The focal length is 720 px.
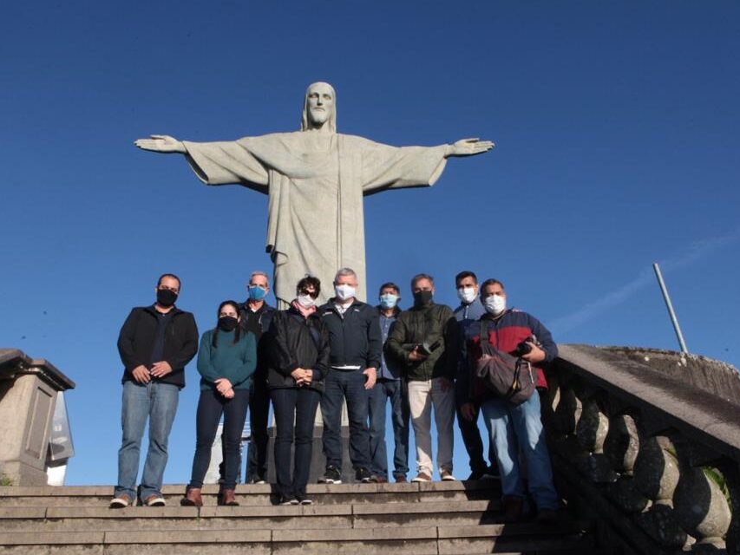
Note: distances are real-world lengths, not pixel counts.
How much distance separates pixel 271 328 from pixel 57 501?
210 cm

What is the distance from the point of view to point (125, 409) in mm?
5677

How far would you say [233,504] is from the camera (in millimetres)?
5350

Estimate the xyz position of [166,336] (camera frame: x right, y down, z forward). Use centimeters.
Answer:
(-168, 49, 596)

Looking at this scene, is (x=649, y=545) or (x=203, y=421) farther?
(x=203, y=421)

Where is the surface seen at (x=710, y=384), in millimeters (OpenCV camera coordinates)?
(4115, 1293, 8785)

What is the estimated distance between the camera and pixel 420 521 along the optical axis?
5.10 m

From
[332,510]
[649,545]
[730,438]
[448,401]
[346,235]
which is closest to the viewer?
[730,438]

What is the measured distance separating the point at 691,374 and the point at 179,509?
6309 mm

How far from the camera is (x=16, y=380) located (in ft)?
20.7

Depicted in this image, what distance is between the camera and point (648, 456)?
415 cm

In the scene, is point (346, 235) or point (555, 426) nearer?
point (555, 426)

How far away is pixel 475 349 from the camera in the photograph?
5.60 m

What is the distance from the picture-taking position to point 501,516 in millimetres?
5127

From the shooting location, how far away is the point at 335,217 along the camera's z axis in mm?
10119

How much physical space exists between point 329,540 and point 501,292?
7.73 ft

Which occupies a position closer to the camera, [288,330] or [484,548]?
[484,548]

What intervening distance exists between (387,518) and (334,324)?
190 centimetres

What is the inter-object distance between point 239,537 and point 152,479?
1093mm

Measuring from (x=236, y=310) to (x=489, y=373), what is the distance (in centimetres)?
233

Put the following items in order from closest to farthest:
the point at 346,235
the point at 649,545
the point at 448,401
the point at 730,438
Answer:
the point at 730,438, the point at 649,545, the point at 448,401, the point at 346,235

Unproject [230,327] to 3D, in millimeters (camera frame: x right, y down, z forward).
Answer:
(-1186, 423, 6121)

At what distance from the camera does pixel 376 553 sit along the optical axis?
4599mm
